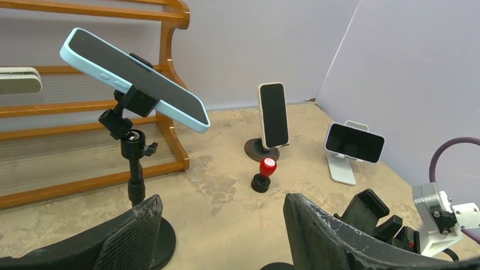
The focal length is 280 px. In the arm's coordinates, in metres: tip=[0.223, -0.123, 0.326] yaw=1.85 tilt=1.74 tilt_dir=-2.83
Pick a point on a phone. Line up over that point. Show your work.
Phone: pixel (91, 55)
Going straight down, the gripper lands: below the image
Offset right in the image ≈ -0.126 m
Offset up in the image ≈ 0.134 m
Image right, in the arm's axes = (cos(yaw), sin(yaw)) = (cos(1.85), sin(1.85)) = (-0.276, 0.961)
Image up, in the arm's axes = (-sin(yaw), cos(yaw)) = (-0.961, -0.276)
Move = offset right × image right + offset up × image up = -0.126 × (-0.276, 0.961) + 0.134 × (-0.961, -0.276) = (-0.094, -0.158) m
Goal = tip + move = (0.223, -0.123) + (-0.094, -0.158) = (0.129, -0.281) m
Distance to move = √((-0.094)² + (-0.158)²) = 0.184 m
Lined up before moving (within 0.02 m)? 0.184 ≥ 0.02, so no
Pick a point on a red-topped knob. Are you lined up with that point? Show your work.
Red-topped knob: pixel (268, 164)
Going straight down, the gripper lands: below the image
Offset right in the image ≈ 0.118 m
Offset up in the image ≈ 0.331 m
Image right, in the arm's axes = (cos(yaw), sin(yaw)) = (cos(1.85), sin(1.85)) = (-0.276, 0.961)
Image up, in the arm's axes = (-sin(yaw), cos(yaw)) = (-0.961, -0.276)
Move = offset right × image right + offset up × image up = 0.118 × (-0.276, 0.961) + 0.331 × (-0.961, -0.276) = (-0.351, 0.022) m
Goal = tip + move = (0.223, -0.123) + (-0.351, 0.022) = (-0.128, -0.101) m
Distance to move = √((-0.351)² + 0.022²) = 0.352 m
Lined up (within 0.02 m)? 0.352 ≥ 0.02, so no
